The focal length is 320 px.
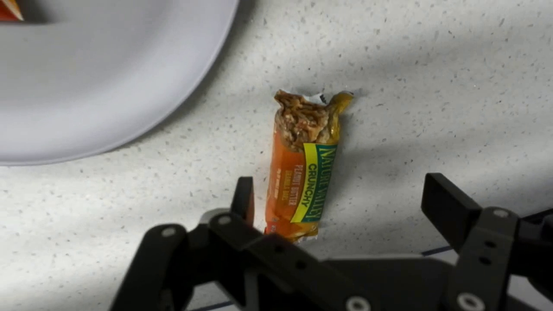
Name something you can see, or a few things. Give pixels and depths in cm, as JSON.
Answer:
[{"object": "Nature Valley granola bar", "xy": [303, 172], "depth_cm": 20.6}]

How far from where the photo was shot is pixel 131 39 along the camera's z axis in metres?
0.173

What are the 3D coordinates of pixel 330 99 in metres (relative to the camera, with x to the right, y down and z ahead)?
(0.034, -0.037, 0.209)

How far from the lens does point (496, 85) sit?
22.1 centimetres

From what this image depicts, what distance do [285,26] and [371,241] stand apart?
7.76 inches

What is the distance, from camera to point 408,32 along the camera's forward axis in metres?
0.194

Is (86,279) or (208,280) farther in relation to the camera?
(86,279)

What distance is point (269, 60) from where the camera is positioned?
0.191 meters

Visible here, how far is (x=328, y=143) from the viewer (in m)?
0.200

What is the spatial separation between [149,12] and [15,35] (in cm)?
7.0

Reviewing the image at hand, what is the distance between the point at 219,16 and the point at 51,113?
113 millimetres

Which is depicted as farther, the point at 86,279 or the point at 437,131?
the point at 86,279

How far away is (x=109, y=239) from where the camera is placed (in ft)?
0.792

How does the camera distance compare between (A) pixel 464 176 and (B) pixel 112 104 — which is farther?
(A) pixel 464 176

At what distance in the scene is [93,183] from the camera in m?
0.216

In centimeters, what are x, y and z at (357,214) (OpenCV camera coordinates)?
(6.6, 4.9, 26.4)

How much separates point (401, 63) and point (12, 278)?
1.084 feet

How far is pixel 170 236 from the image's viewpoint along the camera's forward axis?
0.105 metres
